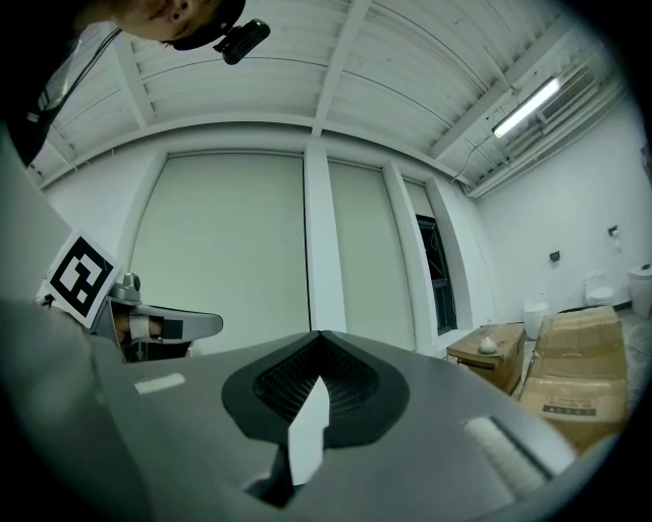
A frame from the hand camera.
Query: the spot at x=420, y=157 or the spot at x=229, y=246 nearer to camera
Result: The spot at x=229, y=246.
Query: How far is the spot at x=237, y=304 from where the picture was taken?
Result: ~0.983m.
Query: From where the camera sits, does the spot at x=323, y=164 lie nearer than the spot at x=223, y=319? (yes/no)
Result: No.
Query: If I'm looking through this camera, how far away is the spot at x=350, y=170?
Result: ~1.606m.
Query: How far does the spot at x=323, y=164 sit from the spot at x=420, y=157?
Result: ~1.372m.
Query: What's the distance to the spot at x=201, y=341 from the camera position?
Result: ~0.836m.
